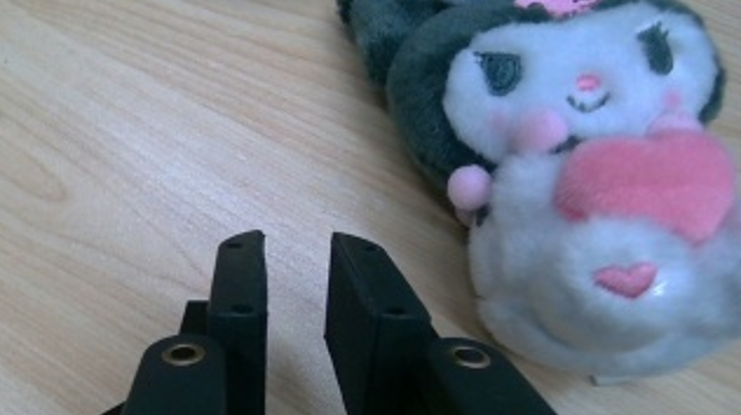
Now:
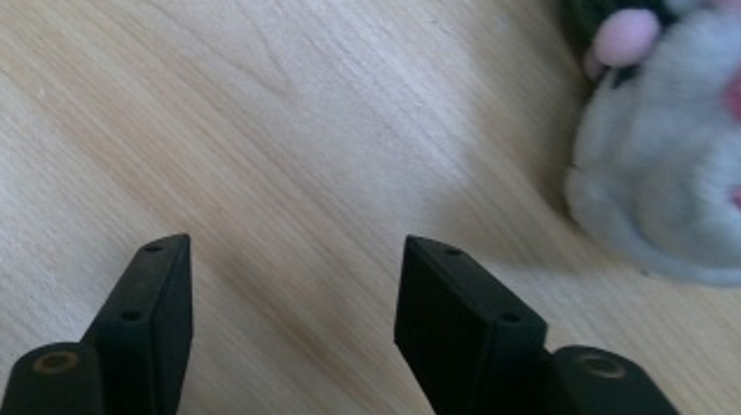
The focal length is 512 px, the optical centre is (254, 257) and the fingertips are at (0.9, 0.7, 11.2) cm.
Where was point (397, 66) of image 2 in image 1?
[303, 251]
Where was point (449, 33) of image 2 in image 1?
[338, 217]
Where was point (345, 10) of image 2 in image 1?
[247, 216]
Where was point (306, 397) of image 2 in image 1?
out of view
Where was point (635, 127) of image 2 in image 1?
[505, 249]
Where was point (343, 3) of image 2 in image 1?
[244, 211]
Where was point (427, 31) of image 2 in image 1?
[320, 219]
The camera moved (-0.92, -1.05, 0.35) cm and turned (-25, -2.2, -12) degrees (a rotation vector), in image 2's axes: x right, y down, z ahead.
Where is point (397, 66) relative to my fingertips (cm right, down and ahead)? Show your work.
In image 1: (303, 251)
Lens distortion: small
Without the rotation = (303, 251) rotated by (25, 2.2, 12) degrees = (355, 27)
Disparity in x = 355 - 397 = -42 px
Pixels from centre = 355 - 254 = 101 px
Depth = (focal length · move right - pixels from centre · move ahead) / disparity = (512 · (-0.92) - 101 · 0.35) / (-42) = (-471.04 - 35.35) / (-42) = -506.39 / (-42) = 12.1 cm
Right of the camera = (x - centre x) · depth / focal length = (397 - 254) · 12.1 / 512 = 3.4 cm
Down from the camera = (y - centre y) · depth / focal length = (66 - 257) · 12.1 / 512 = -4.5 cm
Offset = (right, down, depth) - fingertips = (3.4, -4.5, 12.1) - (0.9, 0.7, 11.2) = (2.5, -5.2, 0.9) cm
Is that point where the fingertips would close? no
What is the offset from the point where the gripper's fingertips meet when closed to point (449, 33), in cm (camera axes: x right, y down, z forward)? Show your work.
In image 1: (338, 217)
Lens distortion: small
Without the rotation = (338, 217) rotated by (25, 2.2, 12) degrees = (405, -7)
Disparity in x = 405 - 449 = -44 px
Pixels from centre = 405 - 254 = 151 px
Depth = (focal length · move right - pixels from centre · move ahead) / disparity = (512 · (-0.92) - 151 · 0.35) / (-44) = (-471.04 - 52.85) / (-44) = -523.89 / (-44) = 11.9 cm
Right of the camera = (x - centre x) · depth / focal length = (449 - 254) · 11.9 / 512 = 4.5 cm
Down from the camera = (y - centre y) · depth / focal length = (33 - 257) · 11.9 / 512 = -5.2 cm
Offset = (right, down, depth) - fingertips = (4.5, -5.2, 11.9) - (0.9, 0.7, 11.2) = (3.6, -5.9, 0.7) cm
Is that point where the fingertips would close? no
